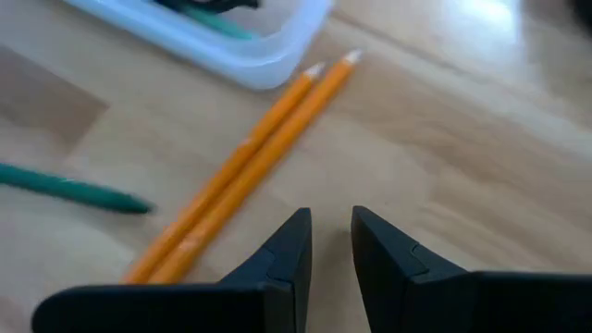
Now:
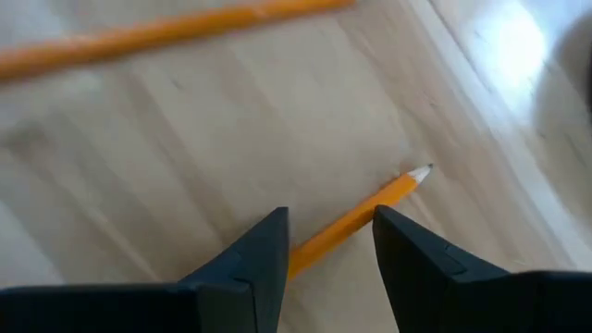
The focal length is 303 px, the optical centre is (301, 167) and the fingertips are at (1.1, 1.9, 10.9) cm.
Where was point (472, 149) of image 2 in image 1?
[490, 143]
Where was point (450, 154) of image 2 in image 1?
[469, 159]
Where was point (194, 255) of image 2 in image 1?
out of view
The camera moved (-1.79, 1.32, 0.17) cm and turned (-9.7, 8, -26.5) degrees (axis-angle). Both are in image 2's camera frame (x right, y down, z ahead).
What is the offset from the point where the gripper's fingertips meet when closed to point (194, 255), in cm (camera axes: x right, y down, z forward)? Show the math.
Match in image 1: out of view, so can't triangulate
Estimated depth: about 10.6 cm
Right of the camera = (x - centre x) * depth / focal length = (194 - 301) * 10.6 / 303 = -3.7 cm
Down from the camera = (y - centre y) * depth / focal length = (255 - 167) * 10.6 / 303 = 3.1 cm
Offset = (right, down, depth) - fingertips = (-3.7, 3.1, 10.6) - (1.1, 1.9, 10.9) = (-4.8, 1.2, -0.3) cm
If I closed now, would that point be between the fingertips? maybe
